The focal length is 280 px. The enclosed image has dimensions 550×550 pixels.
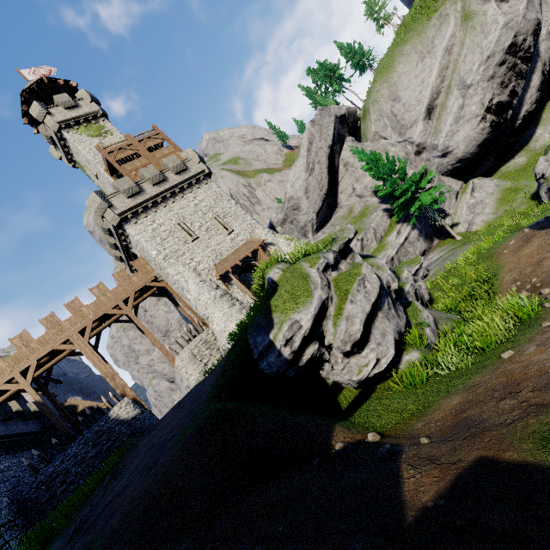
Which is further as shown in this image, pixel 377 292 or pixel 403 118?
pixel 403 118

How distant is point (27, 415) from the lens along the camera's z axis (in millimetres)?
23500

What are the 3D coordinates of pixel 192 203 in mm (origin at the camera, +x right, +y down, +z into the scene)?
(-7853, -6866, 26312)

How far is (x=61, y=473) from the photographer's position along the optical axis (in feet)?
56.9

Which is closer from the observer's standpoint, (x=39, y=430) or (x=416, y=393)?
(x=416, y=393)

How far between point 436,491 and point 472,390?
12.7 ft

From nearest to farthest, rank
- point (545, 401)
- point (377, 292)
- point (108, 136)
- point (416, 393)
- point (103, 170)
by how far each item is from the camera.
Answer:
1. point (545, 401)
2. point (416, 393)
3. point (377, 292)
4. point (103, 170)
5. point (108, 136)

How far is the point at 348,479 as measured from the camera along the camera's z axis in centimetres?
449

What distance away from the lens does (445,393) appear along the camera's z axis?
7.04 meters

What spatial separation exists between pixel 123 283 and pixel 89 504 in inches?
672

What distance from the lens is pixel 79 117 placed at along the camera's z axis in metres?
30.5

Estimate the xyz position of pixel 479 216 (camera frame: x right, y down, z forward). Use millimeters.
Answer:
(21335, -6128, 28625)

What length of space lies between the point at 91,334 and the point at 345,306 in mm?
24490

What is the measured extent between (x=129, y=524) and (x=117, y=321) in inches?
905

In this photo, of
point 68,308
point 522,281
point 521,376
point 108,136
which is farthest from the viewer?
point 108,136

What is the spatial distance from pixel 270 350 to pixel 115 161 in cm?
2684

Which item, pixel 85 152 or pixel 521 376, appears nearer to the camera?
pixel 521 376

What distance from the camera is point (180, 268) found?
23.0 meters

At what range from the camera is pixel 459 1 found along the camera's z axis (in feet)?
95.1

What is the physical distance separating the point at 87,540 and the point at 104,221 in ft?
79.3

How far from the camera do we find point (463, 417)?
5391 mm

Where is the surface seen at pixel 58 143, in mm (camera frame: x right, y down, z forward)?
(-24671, -14998, 31266)

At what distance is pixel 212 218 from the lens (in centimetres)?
2598
